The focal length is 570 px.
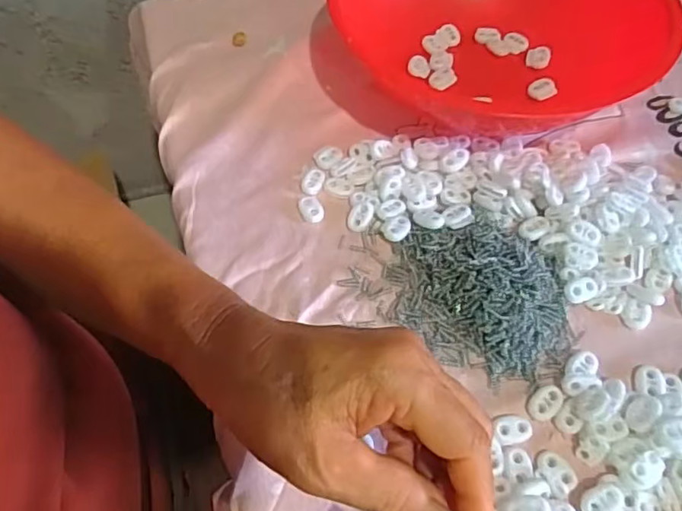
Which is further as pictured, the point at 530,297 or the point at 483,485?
the point at 530,297

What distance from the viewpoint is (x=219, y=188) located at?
1.347 ft

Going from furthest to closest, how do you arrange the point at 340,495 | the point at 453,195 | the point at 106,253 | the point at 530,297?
1. the point at 453,195
2. the point at 530,297
3. the point at 106,253
4. the point at 340,495

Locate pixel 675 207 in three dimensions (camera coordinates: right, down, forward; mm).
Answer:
(228, -33, 386)

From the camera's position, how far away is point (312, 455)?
0.713 ft

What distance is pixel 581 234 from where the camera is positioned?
0.374m

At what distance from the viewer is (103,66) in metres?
0.848

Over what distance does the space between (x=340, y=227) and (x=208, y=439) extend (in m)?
0.194

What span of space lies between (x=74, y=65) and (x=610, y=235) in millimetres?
781

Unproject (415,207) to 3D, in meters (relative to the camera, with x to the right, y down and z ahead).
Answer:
(0.053, -0.034, 0.398)

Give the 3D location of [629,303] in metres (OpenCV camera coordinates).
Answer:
(0.183, 0.031, 0.358)

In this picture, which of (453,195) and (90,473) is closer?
(90,473)

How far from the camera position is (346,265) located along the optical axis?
380mm

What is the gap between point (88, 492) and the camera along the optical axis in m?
0.273

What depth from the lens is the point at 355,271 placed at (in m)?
0.377

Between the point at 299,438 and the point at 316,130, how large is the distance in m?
0.282

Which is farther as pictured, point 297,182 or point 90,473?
point 297,182

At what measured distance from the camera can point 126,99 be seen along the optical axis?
90.5 cm

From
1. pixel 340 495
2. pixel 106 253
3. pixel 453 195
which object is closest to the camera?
pixel 340 495

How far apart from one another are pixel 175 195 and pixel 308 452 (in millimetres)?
250

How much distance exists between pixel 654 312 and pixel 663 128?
16.9cm

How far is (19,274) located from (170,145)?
0.580 feet

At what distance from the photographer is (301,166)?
0.422 metres
